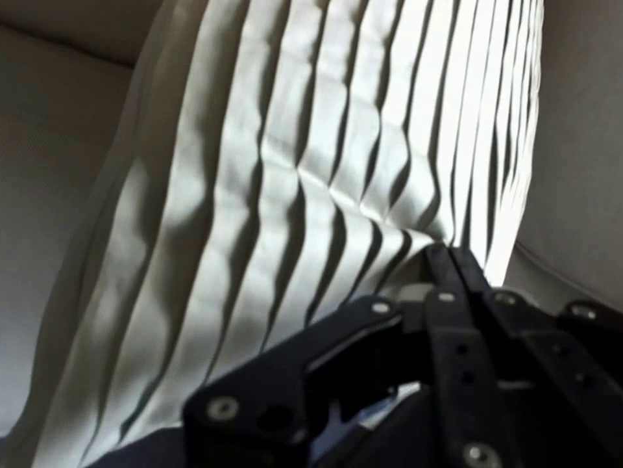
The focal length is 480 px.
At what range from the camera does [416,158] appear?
161mm

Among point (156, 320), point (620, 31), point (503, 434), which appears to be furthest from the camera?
point (620, 31)

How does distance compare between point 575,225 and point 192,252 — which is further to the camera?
point 575,225

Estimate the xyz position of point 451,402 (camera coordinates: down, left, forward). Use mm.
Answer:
(28, -24, 79)

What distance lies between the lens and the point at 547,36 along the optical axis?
40.6 centimetres

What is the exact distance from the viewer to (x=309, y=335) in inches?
4.30

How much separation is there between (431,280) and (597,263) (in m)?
0.297

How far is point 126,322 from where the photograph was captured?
127 mm

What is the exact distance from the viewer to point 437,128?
0.165 metres

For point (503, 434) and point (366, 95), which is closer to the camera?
point (503, 434)

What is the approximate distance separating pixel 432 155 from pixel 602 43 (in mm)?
311

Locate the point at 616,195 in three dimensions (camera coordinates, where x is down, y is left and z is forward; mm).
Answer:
(-31, -241, 358)

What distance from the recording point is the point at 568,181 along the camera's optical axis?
387 mm

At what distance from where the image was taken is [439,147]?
16.4 cm

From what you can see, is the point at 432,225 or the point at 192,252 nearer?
the point at 192,252

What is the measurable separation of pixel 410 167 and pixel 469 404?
97 mm

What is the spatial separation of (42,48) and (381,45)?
0.304 meters

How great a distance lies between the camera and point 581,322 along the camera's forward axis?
110mm

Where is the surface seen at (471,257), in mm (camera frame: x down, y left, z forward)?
(8, -53, 152)

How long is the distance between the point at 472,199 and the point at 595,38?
0.307 meters

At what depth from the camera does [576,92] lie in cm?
38.3

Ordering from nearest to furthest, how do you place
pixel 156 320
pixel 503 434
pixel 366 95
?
pixel 503 434, pixel 156 320, pixel 366 95

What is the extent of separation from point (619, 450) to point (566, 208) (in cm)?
36.9
